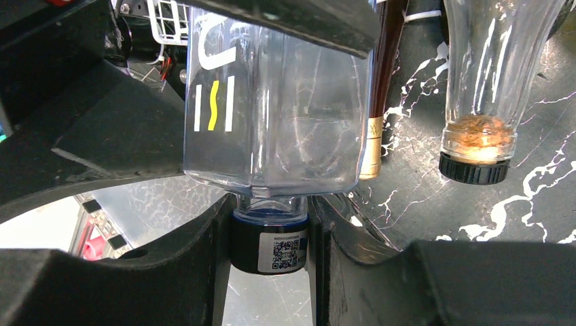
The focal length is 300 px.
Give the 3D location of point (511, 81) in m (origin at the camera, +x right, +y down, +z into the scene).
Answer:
(0.094, -0.036, 0.123)

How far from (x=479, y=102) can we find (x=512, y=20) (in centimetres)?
3.3

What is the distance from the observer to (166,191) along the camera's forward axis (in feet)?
1.76

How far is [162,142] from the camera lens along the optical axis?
0.14m

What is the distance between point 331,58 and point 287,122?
27mm

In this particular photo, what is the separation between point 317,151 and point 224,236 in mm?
45

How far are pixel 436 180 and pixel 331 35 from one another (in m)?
0.26

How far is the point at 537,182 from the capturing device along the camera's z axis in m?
0.25

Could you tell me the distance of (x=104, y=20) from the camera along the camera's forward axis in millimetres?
114

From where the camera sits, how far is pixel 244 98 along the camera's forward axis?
9.3cm

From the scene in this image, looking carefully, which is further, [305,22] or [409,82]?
[409,82]

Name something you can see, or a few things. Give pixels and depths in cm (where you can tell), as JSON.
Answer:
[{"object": "clear corked bottle", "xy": [479, 136]}, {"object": "dark gold-necked bottle", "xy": [377, 136], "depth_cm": 27.4}]

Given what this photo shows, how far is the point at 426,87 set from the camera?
275 millimetres

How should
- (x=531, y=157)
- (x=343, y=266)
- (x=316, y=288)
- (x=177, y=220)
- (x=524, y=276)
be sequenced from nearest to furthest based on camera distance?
(x=524, y=276)
(x=343, y=266)
(x=316, y=288)
(x=531, y=157)
(x=177, y=220)

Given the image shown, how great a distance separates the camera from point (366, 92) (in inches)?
4.38

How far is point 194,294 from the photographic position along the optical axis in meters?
0.07

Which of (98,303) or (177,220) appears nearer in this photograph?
(98,303)

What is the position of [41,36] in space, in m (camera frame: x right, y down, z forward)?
(-0.077, -0.041, 0.091)
